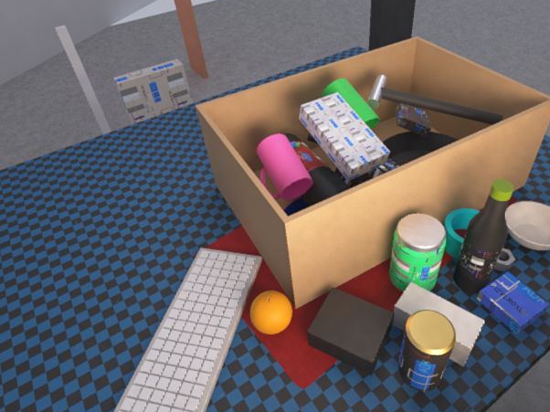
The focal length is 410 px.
Distance from camera: which is greater, the bowl at pixel (537, 226) or the keyboard at pixel (182, 361)? the bowl
Give the depth of the box at pixel (412, 120) relative to the camera. approx. 38.0 inches
Order the mug at pixel (283, 167) and pixel (378, 18) by distance to the camera: which is closest? the mug at pixel (283, 167)
